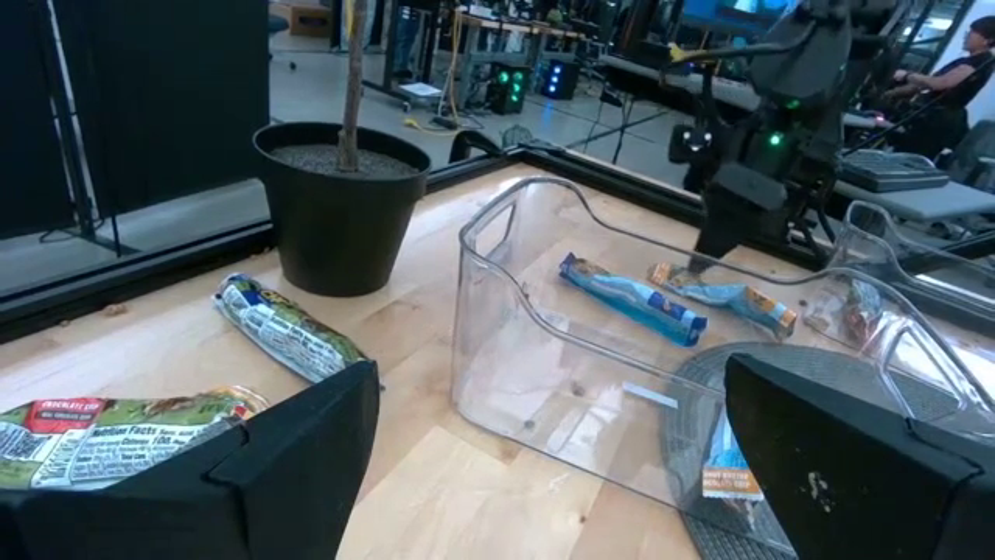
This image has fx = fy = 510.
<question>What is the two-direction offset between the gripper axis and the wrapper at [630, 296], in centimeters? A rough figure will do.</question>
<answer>10 centimeters right; 10 centimeters down</answer>
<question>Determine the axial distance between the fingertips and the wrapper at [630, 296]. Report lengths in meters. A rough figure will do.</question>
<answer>0.31 meters</answer>
